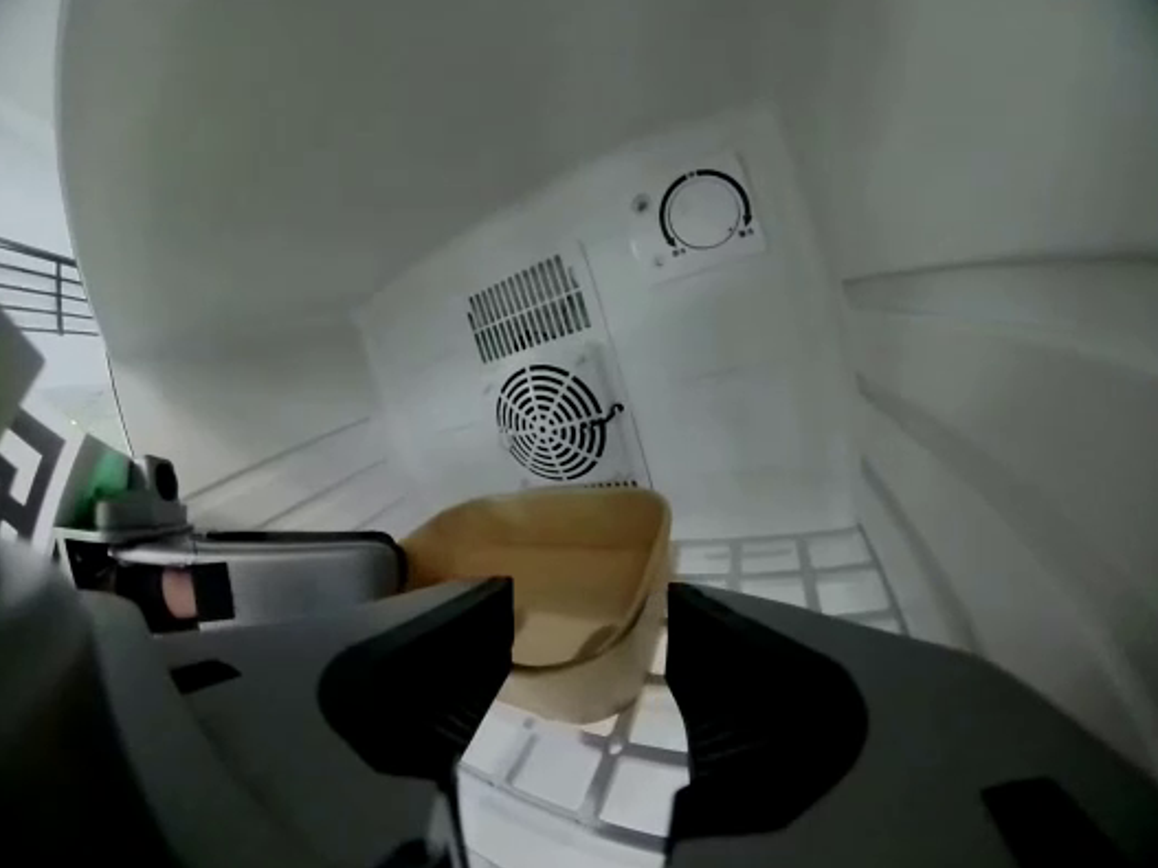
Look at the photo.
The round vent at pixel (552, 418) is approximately 0.08 meters in width.
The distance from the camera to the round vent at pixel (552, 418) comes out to 0.20 meters.
